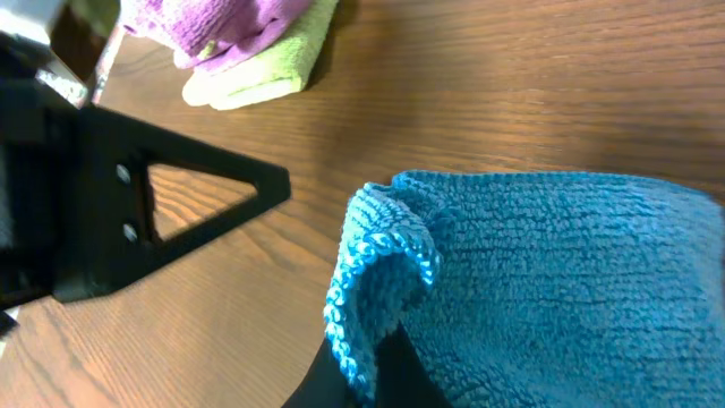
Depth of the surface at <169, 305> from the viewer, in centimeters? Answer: 34.6 cm
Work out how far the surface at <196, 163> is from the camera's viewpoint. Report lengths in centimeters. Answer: 14.7 cm
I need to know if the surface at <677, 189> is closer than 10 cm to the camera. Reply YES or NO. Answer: NO
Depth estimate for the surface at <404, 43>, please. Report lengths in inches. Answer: 10.0 in
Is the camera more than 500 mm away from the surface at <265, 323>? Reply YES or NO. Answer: NO
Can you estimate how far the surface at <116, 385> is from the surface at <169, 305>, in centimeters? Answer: 10.9 cm
